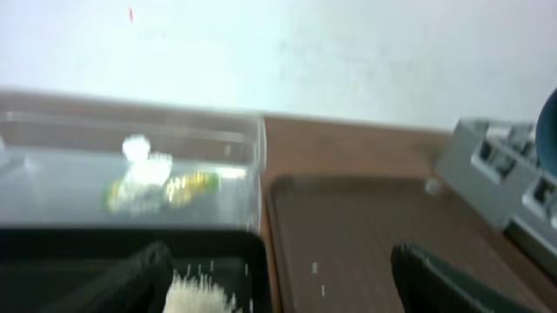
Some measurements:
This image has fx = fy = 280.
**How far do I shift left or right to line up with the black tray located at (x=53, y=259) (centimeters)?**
20.8 cm left

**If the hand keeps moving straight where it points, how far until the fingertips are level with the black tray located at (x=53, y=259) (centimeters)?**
11.7 cm

